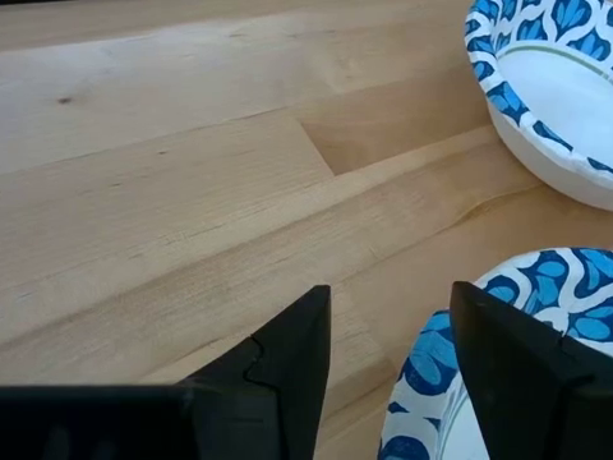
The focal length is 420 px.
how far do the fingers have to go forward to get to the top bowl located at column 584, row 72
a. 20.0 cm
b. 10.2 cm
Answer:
a
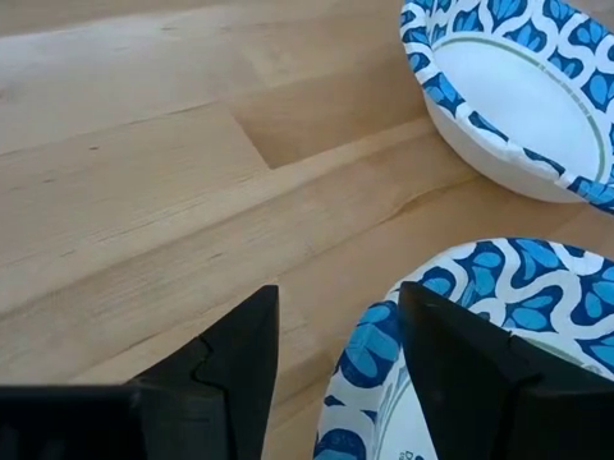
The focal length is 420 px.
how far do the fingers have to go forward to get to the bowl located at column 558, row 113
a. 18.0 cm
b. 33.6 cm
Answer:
a
